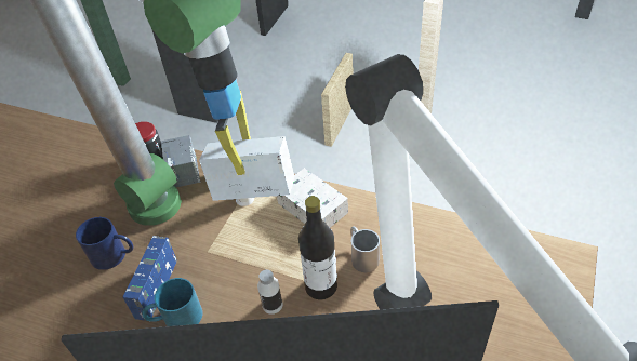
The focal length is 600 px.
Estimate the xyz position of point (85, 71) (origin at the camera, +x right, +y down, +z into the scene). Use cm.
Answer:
(-48.1, -22.4, 127.3)

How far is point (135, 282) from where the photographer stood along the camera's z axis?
4.343 feet

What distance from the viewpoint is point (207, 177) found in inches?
45.96

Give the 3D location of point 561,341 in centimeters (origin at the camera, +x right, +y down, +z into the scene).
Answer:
(31.9, 21.1, 76.3)

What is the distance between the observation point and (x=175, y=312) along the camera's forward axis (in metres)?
1.28

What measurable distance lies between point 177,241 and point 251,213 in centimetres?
19.7

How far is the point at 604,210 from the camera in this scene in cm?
259.5

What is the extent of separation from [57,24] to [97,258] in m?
0.54

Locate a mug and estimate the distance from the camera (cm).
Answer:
[173, 299], 137.5 cm

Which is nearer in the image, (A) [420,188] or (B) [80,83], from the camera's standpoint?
(B) [80,83]

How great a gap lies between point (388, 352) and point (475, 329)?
0.13m

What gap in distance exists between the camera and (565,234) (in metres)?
2.52

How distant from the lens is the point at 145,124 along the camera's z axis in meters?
1.64

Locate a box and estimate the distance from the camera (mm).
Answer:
(314, 186), 1536 mm

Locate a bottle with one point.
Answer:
(317,253)

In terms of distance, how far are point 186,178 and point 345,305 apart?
57.6cm

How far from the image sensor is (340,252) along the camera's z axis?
1.46 m

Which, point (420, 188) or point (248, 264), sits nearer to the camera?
point (248, 264)

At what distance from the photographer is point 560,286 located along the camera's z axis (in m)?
0.76
